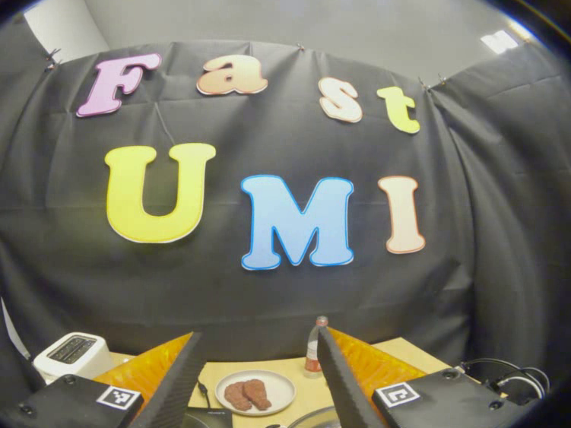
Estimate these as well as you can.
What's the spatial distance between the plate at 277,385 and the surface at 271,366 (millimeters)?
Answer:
My estimate is 118 millimeters.
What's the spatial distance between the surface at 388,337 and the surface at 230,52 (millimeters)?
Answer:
My estimate is 1514 millimeters.
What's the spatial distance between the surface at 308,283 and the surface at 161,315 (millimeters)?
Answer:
My estimate is 479 millimeters.
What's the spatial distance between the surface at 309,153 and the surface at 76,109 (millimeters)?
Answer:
My estimate is 938 millimeters.
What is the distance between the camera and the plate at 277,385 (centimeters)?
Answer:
Roughly 51.9 centimeters from the viewpoint.
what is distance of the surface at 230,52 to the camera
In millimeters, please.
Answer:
The surface at 230,52 sits about 857 millimeters away.
